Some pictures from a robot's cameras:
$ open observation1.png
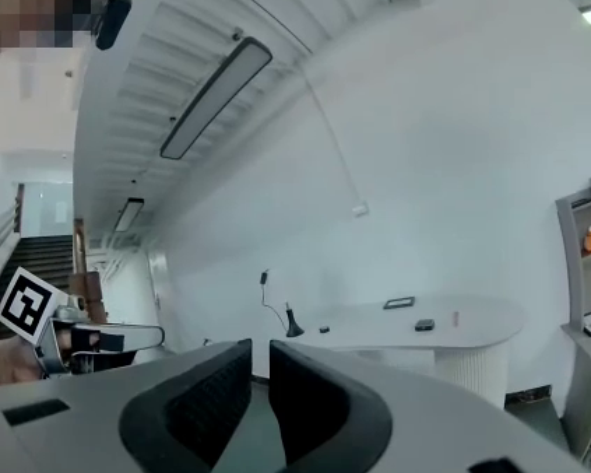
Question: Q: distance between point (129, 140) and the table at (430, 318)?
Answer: My estimate is 2.62 m.

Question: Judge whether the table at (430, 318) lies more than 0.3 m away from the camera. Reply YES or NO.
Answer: YES

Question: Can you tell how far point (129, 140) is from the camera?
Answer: 1.56 m from the camera.

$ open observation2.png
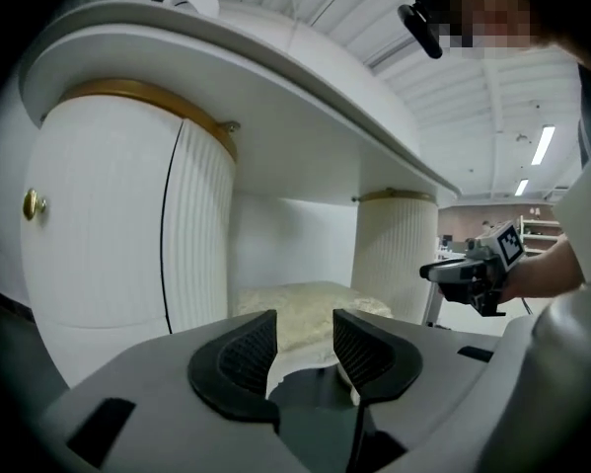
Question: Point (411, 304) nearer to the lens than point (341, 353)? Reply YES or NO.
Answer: NO

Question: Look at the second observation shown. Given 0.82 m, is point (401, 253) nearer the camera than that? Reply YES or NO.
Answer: YES

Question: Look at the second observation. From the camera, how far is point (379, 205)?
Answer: The camera is 0.40 m from point (379, 205).

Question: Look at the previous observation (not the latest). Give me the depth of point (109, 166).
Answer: Looks like 1.75 m.

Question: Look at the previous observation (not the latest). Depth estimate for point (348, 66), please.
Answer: About 1.24 m from the camera.

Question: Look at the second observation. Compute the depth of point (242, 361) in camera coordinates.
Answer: Around 0.06 m.

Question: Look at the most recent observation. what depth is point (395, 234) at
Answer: 0.37 m from the camera.

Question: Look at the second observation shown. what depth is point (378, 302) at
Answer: Estimated at 0.33 m.

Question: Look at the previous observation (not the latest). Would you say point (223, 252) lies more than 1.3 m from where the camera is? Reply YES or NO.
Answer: YES

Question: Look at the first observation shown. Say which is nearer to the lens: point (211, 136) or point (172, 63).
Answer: The nearer one is point (172, 63).

